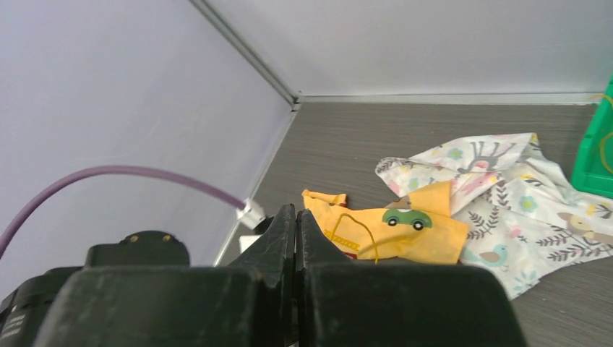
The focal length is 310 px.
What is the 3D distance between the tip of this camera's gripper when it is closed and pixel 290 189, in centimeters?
66.1

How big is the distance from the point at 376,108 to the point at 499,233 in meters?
0.41

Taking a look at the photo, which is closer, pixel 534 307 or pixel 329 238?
pixel 534 307

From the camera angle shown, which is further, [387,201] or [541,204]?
[387,201]

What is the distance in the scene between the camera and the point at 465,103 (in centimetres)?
63.3

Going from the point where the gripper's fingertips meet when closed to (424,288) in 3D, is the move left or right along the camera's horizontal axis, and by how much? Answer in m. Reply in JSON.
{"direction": "right", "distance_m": 0.016}

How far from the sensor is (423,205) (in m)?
0.55

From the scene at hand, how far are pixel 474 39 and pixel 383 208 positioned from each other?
1.094 ft

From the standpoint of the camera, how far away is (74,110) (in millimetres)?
628

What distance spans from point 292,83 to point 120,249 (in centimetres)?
81.1

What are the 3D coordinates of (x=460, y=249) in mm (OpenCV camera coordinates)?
(243, 112, 480)

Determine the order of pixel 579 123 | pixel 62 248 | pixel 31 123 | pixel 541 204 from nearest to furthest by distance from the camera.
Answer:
pixel 541 204 < pixel 579 123 < pixel 31 123 < pixel 62 248

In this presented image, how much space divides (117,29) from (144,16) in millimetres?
69

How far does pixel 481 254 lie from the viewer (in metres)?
0.48

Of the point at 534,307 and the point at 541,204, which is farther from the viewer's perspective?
the point at 541,204

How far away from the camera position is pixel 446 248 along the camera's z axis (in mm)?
498

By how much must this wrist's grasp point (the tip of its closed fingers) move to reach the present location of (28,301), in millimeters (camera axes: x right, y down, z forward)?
(-206, 76, 86)

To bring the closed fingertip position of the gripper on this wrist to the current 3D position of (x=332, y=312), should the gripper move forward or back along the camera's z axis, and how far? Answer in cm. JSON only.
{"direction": "back", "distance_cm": 11.6}

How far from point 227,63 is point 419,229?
645mm

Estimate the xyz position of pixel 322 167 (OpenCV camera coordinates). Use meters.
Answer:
(0.048, -0.025, 0.779)

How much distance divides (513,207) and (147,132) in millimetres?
751

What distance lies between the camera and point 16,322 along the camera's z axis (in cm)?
22.5

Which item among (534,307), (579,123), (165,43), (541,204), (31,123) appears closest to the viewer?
(534,307)

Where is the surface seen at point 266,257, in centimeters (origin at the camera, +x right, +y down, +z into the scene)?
(-1.0, 2.2, 8.6)

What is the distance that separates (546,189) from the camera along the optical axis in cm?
45.9

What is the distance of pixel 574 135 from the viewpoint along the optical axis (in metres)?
0.49

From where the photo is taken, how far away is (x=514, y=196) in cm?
47.5
